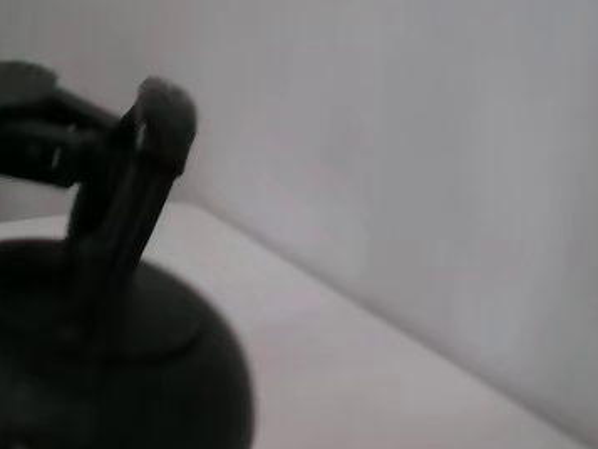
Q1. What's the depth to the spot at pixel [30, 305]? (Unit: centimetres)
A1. 34.8

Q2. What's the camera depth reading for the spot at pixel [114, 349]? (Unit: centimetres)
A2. 34.2

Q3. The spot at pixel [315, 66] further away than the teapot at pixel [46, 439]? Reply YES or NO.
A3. YES.

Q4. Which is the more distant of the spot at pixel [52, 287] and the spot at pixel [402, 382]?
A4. spot at pixel [402, 382]

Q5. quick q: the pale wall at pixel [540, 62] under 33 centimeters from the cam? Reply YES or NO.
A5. NO.

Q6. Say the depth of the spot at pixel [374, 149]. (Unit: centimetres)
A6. 65.2

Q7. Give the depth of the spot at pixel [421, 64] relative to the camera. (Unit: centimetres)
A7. 59.8

